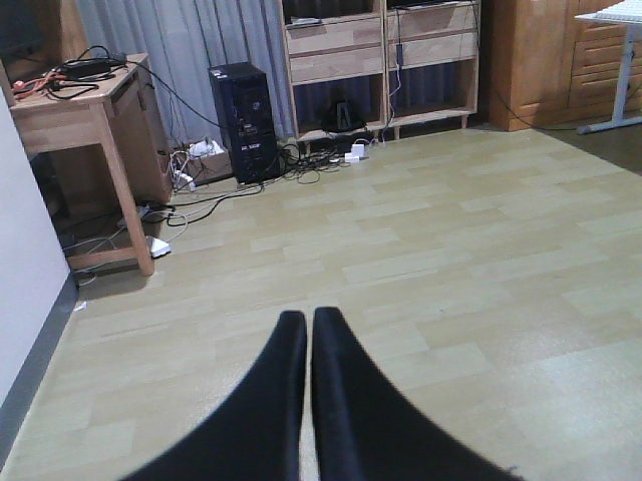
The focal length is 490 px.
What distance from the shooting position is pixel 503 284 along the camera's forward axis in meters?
1.69

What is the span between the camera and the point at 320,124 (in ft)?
10.75

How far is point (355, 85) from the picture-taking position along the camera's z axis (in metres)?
3.31

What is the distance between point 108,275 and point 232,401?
2148 millimetres

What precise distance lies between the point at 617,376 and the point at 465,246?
2.454 feet

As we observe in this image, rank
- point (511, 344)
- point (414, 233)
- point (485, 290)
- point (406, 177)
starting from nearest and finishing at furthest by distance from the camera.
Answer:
point (511, 344)
point (485, 290)
point (414, 233)
point (406, 177)

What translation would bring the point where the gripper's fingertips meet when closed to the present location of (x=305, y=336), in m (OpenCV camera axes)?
(-0.001, -0.006, -0.017)

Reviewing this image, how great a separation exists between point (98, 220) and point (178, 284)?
2.953ft

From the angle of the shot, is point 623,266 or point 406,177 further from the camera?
point 406,177

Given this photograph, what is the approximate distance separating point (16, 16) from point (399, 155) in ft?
6.54

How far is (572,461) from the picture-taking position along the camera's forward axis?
1081mm

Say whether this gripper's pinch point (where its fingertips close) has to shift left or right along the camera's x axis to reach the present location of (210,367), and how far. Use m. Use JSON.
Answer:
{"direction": "left", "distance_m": 0.296}

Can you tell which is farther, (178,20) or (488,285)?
(178,20)

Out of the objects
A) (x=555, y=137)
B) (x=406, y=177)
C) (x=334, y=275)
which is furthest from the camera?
(x=555, y=137)

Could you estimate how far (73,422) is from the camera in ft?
4.43

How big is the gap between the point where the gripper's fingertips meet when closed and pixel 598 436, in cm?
127.8

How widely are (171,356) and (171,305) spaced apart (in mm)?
290

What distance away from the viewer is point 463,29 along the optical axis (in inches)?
116.46

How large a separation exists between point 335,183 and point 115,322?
4.420 feet

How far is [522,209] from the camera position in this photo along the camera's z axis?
215.1 centimetres

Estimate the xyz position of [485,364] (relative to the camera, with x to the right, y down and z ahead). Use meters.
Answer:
(0.477, 0.391, 1.370)

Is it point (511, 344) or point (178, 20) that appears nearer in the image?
point (511, 344)

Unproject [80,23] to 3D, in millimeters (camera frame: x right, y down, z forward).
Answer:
(-1218, -1054, 2662)

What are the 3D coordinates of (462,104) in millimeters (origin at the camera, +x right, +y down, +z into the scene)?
(1019, -780, 3333)

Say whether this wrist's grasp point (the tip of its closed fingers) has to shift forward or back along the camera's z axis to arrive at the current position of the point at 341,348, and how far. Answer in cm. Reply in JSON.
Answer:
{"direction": "back", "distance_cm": 2.5}

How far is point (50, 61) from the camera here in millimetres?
2653

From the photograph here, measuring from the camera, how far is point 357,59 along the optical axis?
9.618 ft
